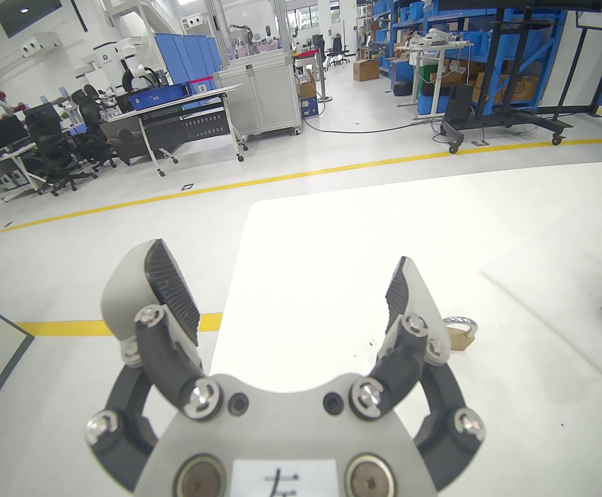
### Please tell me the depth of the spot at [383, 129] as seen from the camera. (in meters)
2.93

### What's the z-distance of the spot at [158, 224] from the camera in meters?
2.12

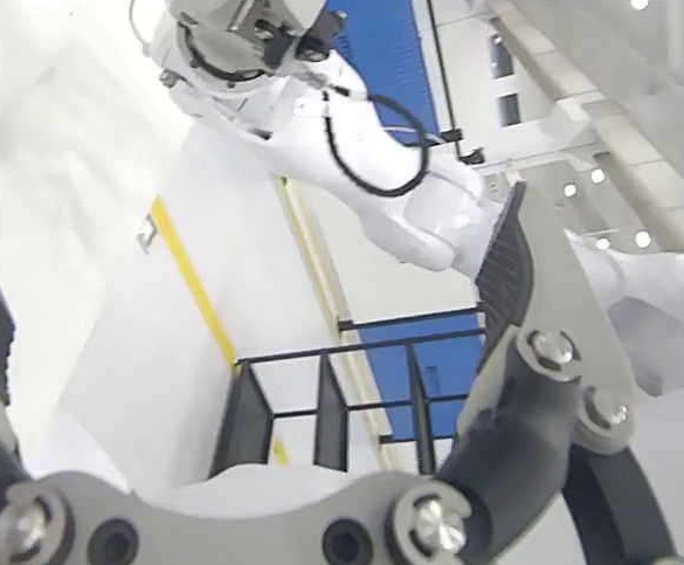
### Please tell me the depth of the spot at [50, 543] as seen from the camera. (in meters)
0.06

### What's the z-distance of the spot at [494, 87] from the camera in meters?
6.35

